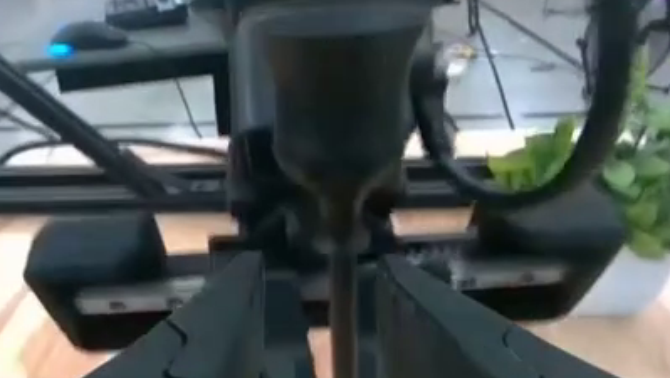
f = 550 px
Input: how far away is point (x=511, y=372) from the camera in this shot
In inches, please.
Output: 2.5 inches
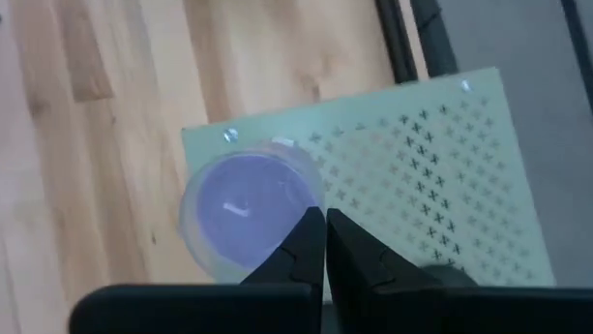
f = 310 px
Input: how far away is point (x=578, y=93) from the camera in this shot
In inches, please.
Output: 52.7 inches
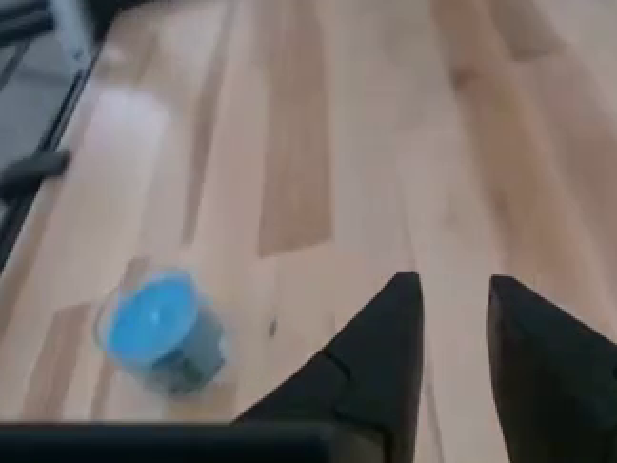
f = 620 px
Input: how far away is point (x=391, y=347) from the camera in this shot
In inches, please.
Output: 3.0 inches
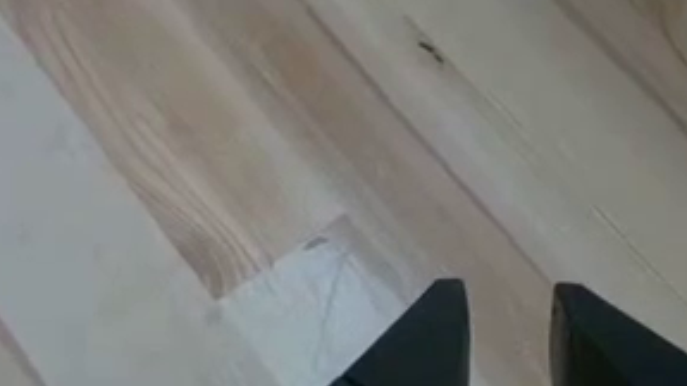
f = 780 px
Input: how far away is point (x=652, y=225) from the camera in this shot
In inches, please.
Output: 9.2 inches
